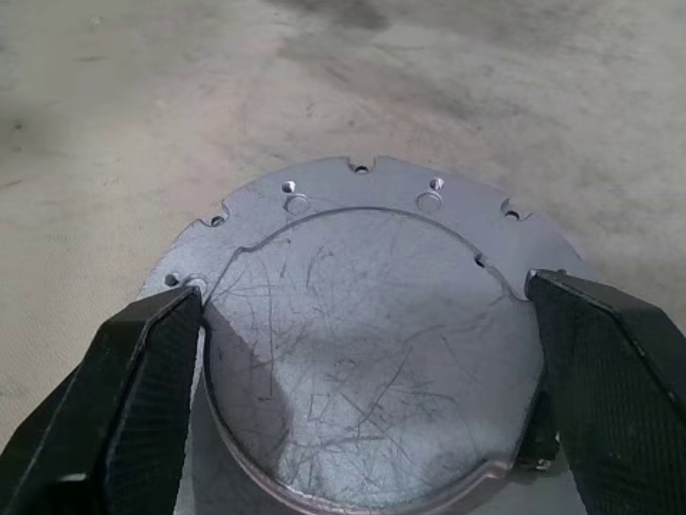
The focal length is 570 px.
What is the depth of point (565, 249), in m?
0.108
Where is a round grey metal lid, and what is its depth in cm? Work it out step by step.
Location: (373, 350)
Edges: (164, 256), (530, 402)
Size in pixels = sqrt((530 - 164)**2 + (402 - 256)**2) = 394 px
True size ~ 7.1 cm
Distance = focal length * true size / size in pixels = 570 * 7.1 / 394 = 10.3 cm
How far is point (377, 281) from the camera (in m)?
0.104
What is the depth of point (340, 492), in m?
0.088
